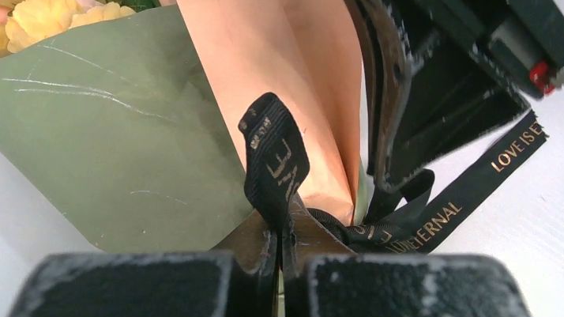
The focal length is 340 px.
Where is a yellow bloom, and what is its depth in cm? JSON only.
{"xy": [40, 19], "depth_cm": 22.6}
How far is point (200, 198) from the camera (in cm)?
17.6
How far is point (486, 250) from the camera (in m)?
0.240
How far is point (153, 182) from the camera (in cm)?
18.2
